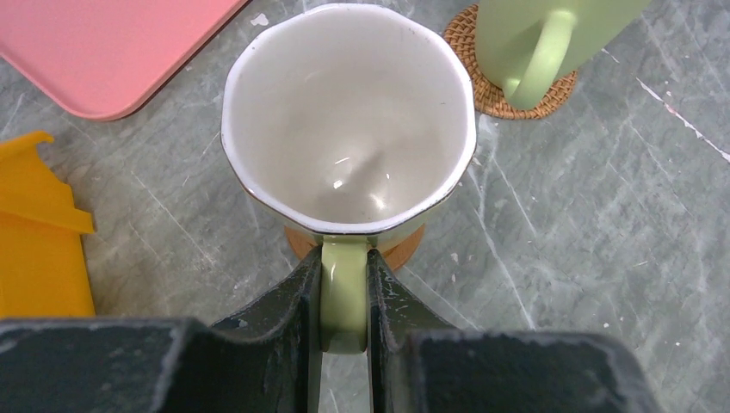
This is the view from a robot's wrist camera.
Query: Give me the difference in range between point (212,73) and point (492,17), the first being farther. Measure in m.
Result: 0.06
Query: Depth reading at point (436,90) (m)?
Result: 0.13
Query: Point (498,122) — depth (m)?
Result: 0.26
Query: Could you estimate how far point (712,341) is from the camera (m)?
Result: 0.23
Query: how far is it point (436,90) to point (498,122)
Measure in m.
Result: 0.14
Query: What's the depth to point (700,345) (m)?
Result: 0.23
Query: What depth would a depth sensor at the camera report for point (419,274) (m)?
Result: 0.24
